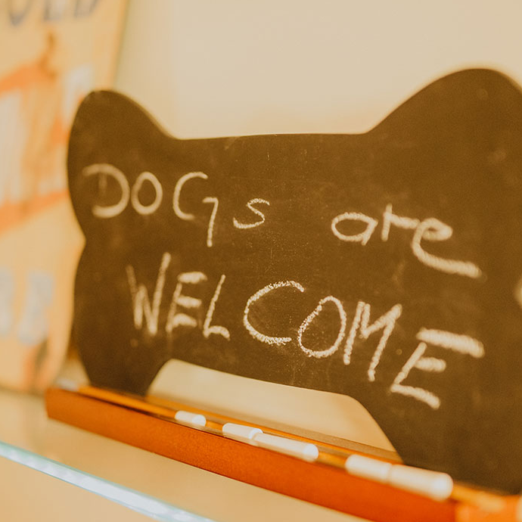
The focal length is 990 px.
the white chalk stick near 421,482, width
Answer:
1.1 centimetres
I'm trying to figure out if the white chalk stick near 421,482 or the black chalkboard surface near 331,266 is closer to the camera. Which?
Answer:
the white chalk stick
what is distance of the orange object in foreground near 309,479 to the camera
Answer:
49.5 centimetres
